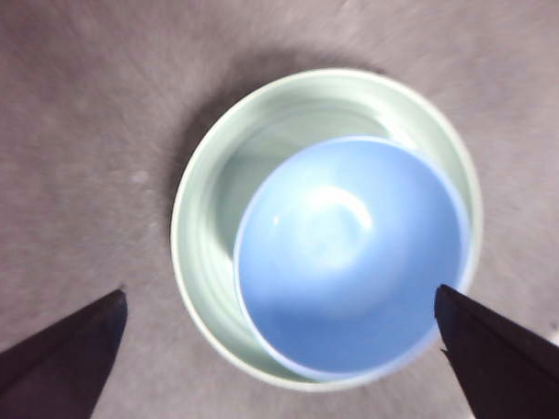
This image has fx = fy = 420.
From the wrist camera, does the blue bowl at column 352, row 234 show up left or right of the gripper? Right, judging by the image.
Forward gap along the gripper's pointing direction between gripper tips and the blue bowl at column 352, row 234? I'd say 15.3 centimeters.
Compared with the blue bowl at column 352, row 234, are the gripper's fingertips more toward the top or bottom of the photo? The gripper's fingertips are closer to the bottom edge than the blue bowl at column 352, row 234.
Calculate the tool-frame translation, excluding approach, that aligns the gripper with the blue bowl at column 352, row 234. The gripper should go 4.6 centimeters to the right and 5.1 centimeters down.
